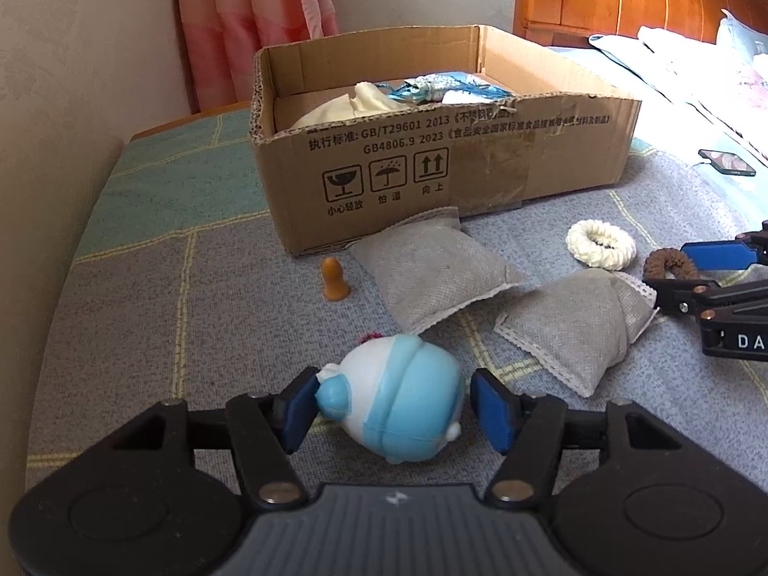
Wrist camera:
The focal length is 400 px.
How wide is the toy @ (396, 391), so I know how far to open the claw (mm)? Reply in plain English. The toy @ (396, 391) measures 46 millimetres across.
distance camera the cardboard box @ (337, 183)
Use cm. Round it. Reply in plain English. From the lens, the cardboard box @ (337, 183) is about 20 centimetres away.
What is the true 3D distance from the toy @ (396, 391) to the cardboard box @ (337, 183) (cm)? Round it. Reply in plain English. The distance separating the toy @ (396, 391) and the cardboard box @ (337, 183) is roughly 12 centimetres.
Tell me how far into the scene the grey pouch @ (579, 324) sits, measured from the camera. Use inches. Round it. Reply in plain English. From where the picture was taken, the grey pouch @ (579, 324) is about 6 inches away.
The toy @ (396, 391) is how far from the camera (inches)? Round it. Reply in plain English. Measured from the camera, the toy @ (396, 391) is 5 inches away.
